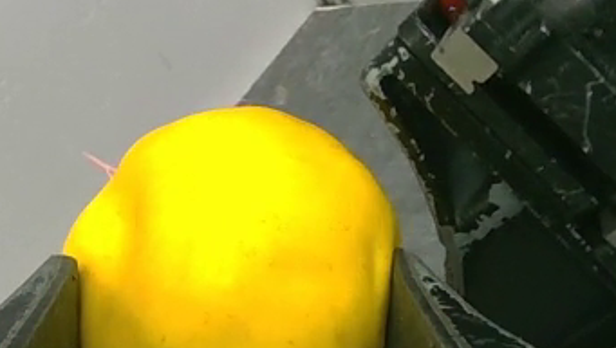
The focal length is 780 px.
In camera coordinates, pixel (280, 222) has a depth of 0.13 m.
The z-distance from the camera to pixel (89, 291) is 0.13 m.
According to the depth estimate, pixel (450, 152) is 0.16 m from the camera.
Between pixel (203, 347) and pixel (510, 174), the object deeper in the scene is pixel (510, 174).
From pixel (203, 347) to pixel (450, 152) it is 0.06 m.
